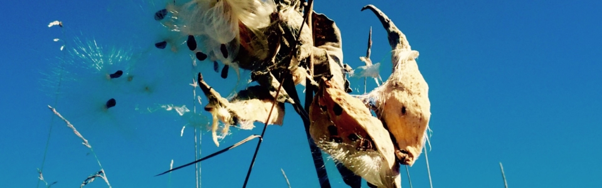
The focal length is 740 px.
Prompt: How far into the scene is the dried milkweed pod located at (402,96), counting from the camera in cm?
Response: approx. 46.7 centimetres

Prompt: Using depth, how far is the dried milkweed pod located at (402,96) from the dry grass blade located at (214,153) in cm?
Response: approx. 14.1 centimetres

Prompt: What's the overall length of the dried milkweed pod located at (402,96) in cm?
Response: approx. 9.9 centimetres

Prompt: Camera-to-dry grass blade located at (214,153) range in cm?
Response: approx. 38.0 centimetres

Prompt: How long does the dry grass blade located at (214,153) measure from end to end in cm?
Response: approx. 5.9 centimetres

